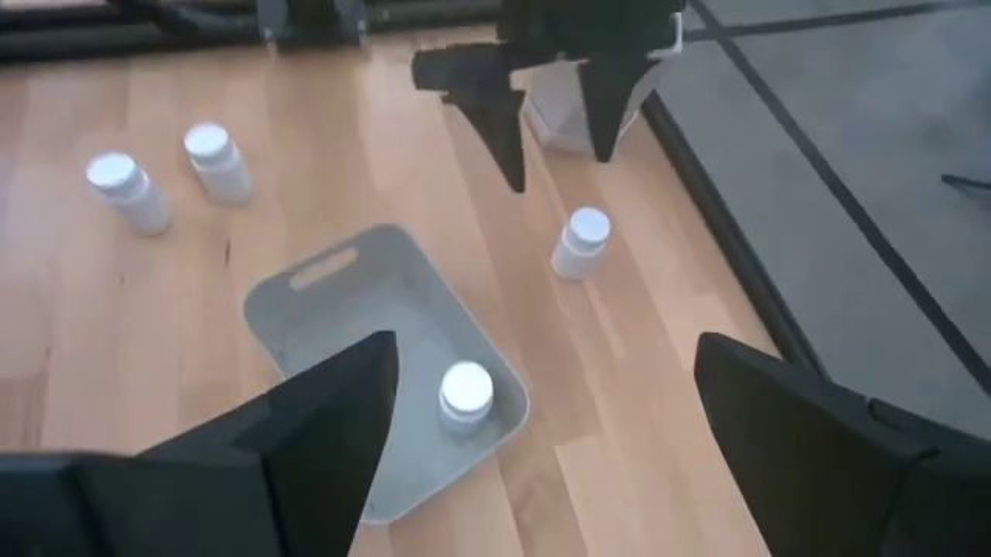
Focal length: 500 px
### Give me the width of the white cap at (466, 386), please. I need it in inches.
1.4 inches.

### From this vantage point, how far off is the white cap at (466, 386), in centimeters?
35.6 centimeters.

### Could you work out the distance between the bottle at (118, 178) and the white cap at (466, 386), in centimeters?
33.9 centimeters.

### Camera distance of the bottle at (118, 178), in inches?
16.3 inches.

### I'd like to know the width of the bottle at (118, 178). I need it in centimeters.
3.9 centimeters.

